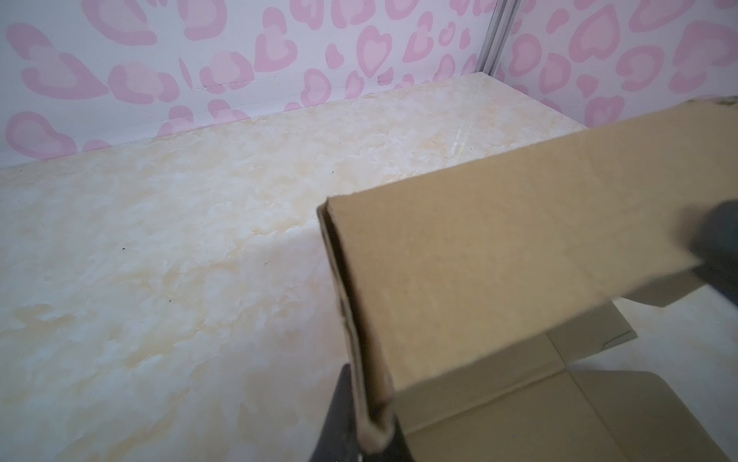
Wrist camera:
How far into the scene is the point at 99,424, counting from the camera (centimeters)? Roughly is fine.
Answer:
Depth: 16 centimeters.
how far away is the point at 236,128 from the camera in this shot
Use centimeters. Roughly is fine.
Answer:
39 centimeters.
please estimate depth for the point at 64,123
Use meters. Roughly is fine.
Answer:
Looks like 0.33 meters.
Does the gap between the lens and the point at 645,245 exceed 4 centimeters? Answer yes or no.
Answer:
Yes.
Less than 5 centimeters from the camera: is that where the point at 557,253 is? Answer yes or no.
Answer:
No.
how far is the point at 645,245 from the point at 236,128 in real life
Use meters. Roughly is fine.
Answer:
0.43 meters
